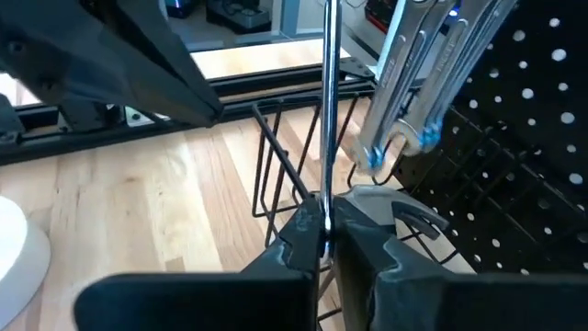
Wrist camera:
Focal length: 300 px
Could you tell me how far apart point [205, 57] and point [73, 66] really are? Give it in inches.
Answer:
That's roughly 16.2 inches.
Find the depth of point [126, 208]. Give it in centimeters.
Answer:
28.7 centimeters.
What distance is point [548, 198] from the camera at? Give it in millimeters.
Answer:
175 millimeters or so.
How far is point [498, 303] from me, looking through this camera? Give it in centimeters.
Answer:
The depth is 3.4 centimeters.
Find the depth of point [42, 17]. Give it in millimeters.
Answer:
Close to 104 millimeters.
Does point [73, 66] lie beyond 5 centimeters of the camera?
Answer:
yep
